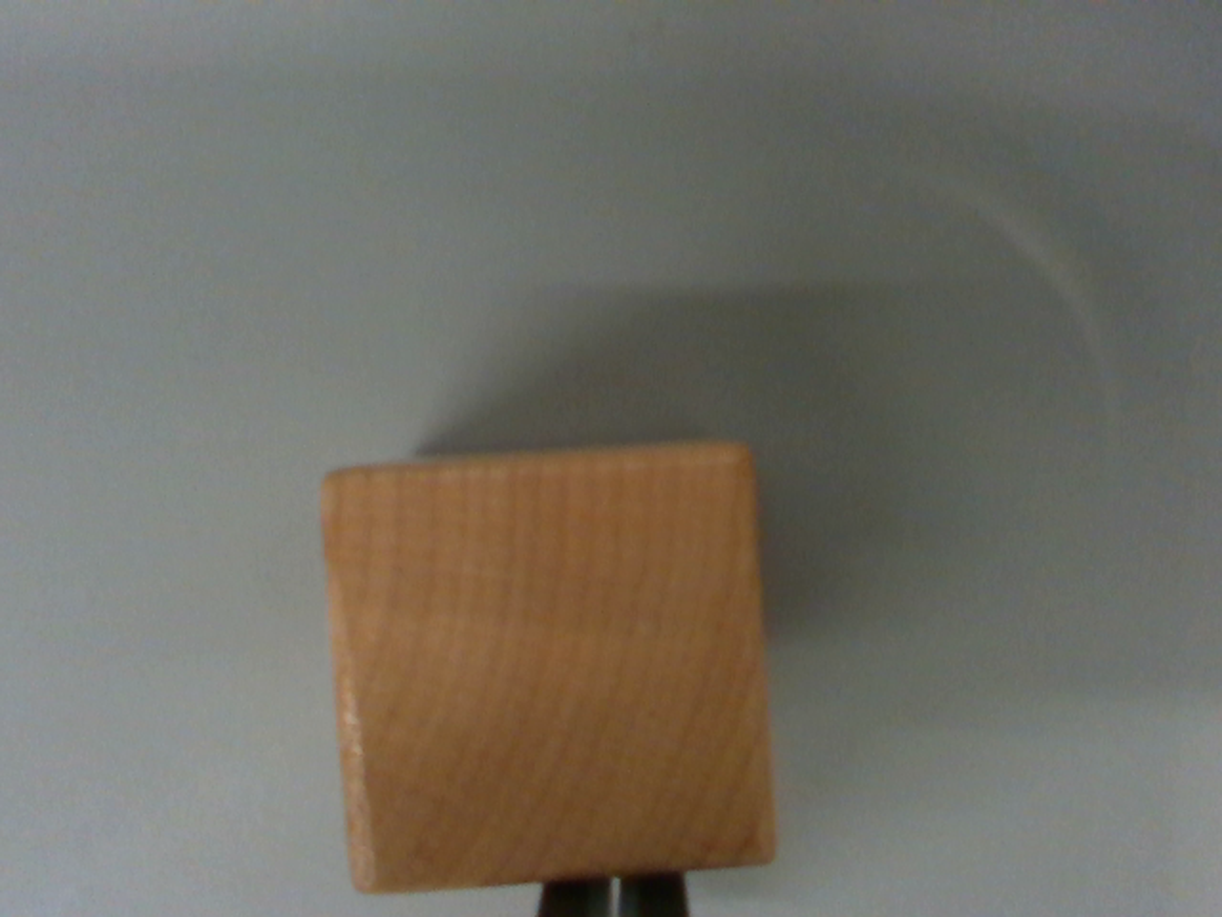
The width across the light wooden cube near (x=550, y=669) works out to 0.044 m.
